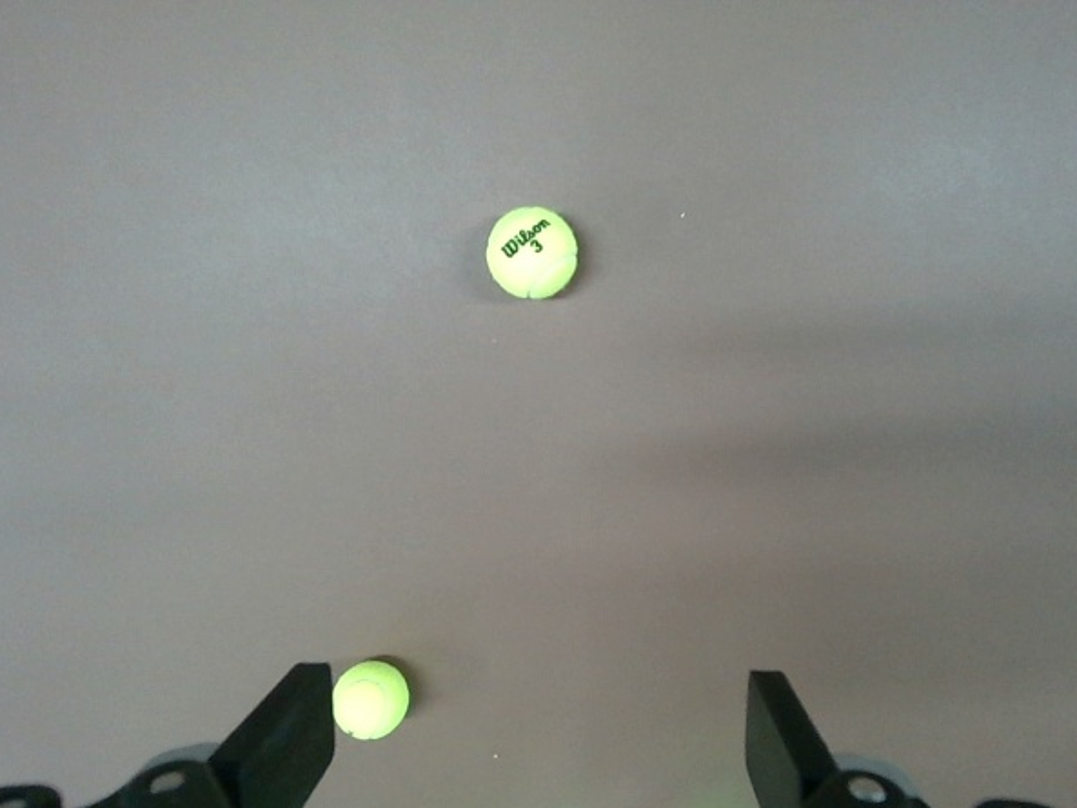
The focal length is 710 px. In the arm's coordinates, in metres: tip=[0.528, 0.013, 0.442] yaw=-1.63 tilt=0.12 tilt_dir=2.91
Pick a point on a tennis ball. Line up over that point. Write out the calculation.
Tennis ball: at (533, 249)
Spot straight below the gripper: (583, 410)
Offset right in the picture ≈ -0.033 m
Offset up in the picture ≈ 0.129 m
Picture right, in the arm's axes = (cos(yaw), sin(yaw)) = (cos(-1.63), sin(-1.63)) = (-0.059, -0.998)
Picture up, in the arm's axes = (-sin(yaw), cos(yaw)) = (0.998, -0.059)
Move = offset right × picture right + offset up × picture up = -0.033 × (-0.059, -0.998) + 0.129 × (0.998, -0.059) = (0.131, 0.025) m
New position = tip + move = (0.528, 0.013) + (0.131, 0.025) = (0.659, 0.038) m
Distance to move = √(0.131² + 0.025²) = 0.133 m
Lined up to begin with (within 0.02 m)? 0.133 ≥ 0.02, so no
